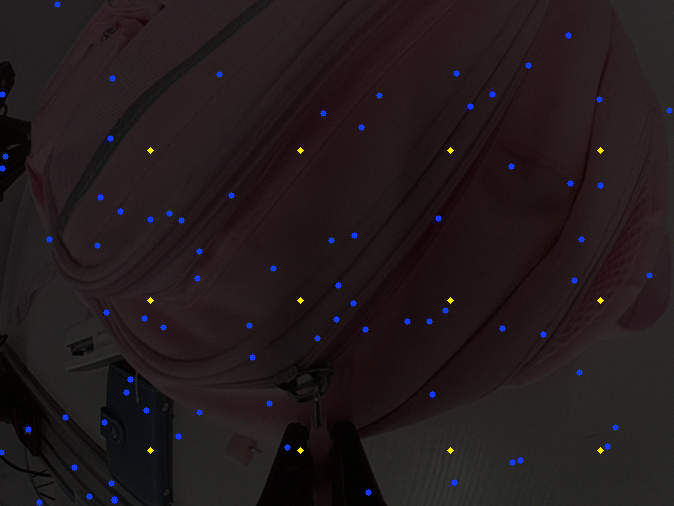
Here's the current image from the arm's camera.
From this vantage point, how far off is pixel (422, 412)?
10.1 centimeters

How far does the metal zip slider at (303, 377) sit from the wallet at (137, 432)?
22.3 centimeters

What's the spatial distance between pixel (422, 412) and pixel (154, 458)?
22.1 centimeters

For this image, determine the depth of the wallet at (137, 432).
22.5 centimeters

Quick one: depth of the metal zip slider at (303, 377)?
8.6 centimeters

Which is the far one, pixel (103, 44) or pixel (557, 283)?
pixel (103, 44)

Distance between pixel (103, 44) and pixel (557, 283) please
26.0 centimeters

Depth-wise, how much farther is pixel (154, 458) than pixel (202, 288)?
11.7 centimeters

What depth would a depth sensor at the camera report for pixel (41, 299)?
34.7 centimeters

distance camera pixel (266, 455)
19.7 centimeters

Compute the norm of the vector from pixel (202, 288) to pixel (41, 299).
40.5 centimeters

